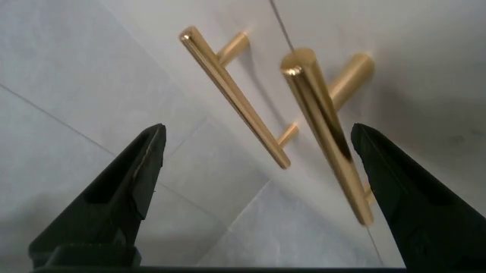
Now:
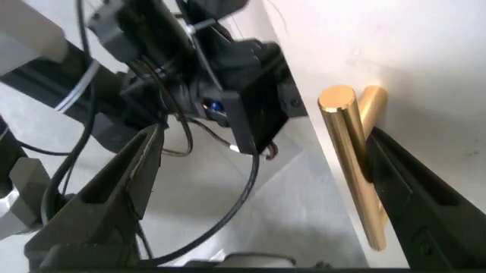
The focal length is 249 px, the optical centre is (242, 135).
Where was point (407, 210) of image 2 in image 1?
on the gripper
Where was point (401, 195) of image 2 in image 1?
on the gripper
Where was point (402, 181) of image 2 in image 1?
on the gripper
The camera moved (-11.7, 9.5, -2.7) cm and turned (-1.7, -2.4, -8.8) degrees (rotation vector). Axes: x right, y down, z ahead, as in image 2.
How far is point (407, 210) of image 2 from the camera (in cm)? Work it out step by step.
Match in image 1: it moves with the camera, so can't triangulate
Estimated depth ≈ 9.2 cm
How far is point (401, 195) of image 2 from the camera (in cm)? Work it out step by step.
Match in image 1: it moves with the camera, so can't triangulate
Estimated depth ≈ 9.5 cm
